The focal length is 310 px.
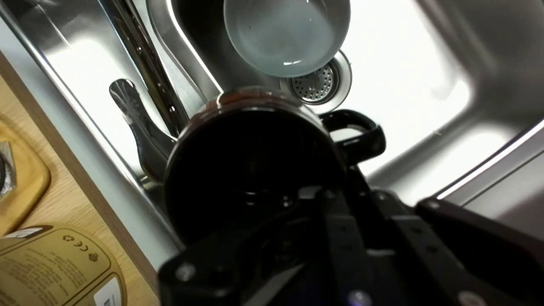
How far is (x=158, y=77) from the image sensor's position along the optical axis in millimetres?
305

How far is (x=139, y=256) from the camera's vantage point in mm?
405

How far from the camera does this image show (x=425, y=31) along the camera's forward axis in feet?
1.600

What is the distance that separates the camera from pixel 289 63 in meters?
0.484

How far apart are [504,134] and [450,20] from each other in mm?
190

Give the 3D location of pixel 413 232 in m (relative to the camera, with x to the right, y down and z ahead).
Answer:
(0.043, 0.024, 0.097)

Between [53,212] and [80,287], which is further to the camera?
[53,212]

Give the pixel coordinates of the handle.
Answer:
(367, 142)

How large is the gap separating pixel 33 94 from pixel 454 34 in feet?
1.926

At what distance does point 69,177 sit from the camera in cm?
39.8

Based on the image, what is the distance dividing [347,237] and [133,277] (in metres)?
0.396

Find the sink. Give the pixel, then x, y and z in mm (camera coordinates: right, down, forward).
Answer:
(408, 76), at (214, -123, 497)

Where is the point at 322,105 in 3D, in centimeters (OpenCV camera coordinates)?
(7.8, -7.9, 50.7)

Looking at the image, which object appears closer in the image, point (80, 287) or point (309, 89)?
point (80, 287)

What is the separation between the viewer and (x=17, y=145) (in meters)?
0.387

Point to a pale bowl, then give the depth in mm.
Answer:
(287, 34), 487 mm

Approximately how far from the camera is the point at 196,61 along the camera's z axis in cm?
36.6

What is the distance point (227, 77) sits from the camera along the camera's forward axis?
495mm

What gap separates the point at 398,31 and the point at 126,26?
15.64 inches
